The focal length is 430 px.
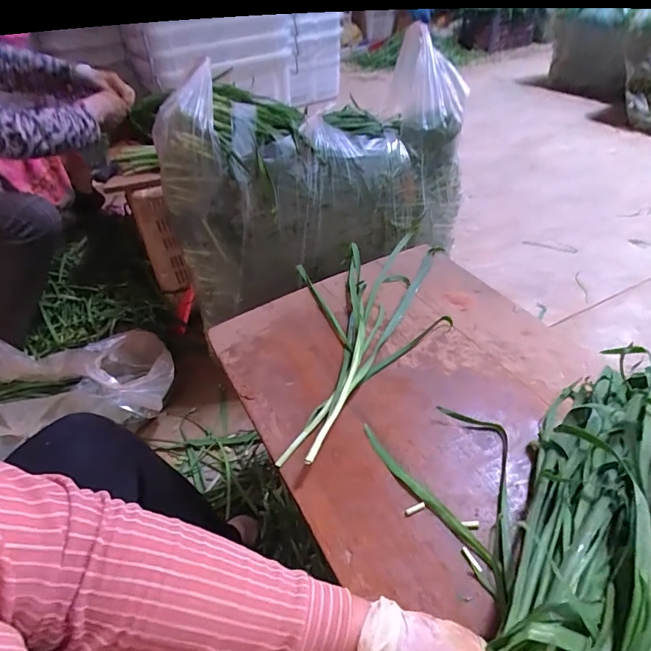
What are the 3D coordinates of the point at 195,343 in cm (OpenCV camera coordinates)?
(-34.9, 4.8, 115.6)

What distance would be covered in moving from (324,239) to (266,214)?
0.418 feet

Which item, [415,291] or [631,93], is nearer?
[415,291]

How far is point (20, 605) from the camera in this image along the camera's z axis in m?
0.217

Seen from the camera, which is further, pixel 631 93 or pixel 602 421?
pixel 631 93

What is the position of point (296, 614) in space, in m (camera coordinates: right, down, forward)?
(-0.017, 0.170, 0.254)

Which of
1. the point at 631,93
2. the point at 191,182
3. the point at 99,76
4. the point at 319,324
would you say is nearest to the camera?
the point at 319,324

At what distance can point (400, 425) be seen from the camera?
1.678 ft

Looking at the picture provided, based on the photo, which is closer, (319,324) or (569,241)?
(319,324)

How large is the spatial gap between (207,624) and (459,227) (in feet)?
4.711

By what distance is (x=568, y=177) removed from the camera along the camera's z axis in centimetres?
164.7

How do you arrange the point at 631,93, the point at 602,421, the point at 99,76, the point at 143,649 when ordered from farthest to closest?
the point at 631,93
the point at 99,76
the point at 602,421
the point at 143,649

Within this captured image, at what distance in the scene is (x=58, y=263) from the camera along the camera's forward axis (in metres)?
1.133

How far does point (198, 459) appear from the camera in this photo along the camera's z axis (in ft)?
2.942

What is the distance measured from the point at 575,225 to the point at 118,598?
5.205ft

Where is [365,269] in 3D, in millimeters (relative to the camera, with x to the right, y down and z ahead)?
(69, -96, 746)

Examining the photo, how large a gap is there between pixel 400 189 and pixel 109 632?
0.786 meters

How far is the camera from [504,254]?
136.9 cm

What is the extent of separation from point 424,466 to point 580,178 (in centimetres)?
161.9

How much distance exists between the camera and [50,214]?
33.88 inches

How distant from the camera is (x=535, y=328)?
0.628 metres

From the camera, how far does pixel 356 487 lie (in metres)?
0.464

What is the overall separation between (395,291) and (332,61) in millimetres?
1906
